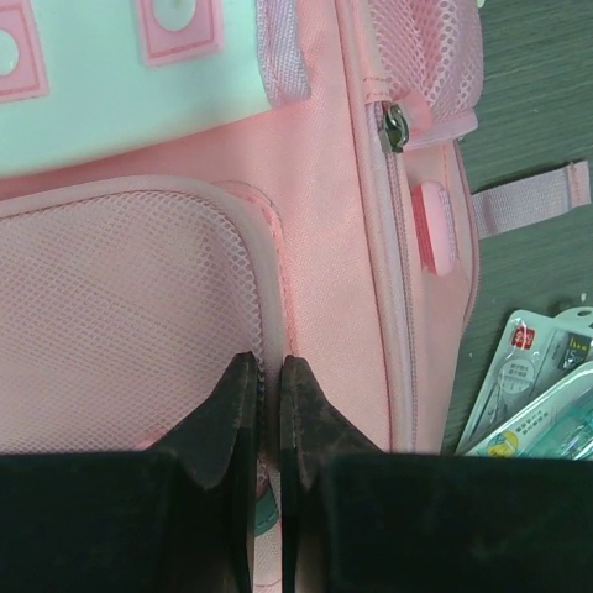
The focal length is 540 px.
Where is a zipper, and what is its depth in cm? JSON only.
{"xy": [389, 124], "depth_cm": 15.8}
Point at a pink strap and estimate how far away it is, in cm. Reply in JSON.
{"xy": [542, 197], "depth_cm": 31.1}
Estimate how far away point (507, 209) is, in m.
0.310
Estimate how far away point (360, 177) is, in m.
0.158
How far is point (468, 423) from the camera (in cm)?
34.1
